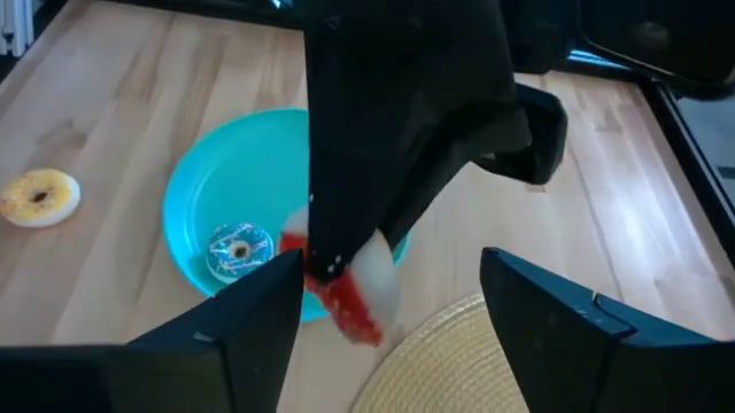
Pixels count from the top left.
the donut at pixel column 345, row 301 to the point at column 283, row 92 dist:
0.339 m.
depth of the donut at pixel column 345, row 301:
0.102 m.
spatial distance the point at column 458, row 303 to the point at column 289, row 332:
0.237 m.
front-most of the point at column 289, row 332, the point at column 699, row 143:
The point at column 289, row 332.
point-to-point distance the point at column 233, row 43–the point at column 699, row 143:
0.559 m.
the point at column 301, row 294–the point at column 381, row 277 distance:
0.023 m.
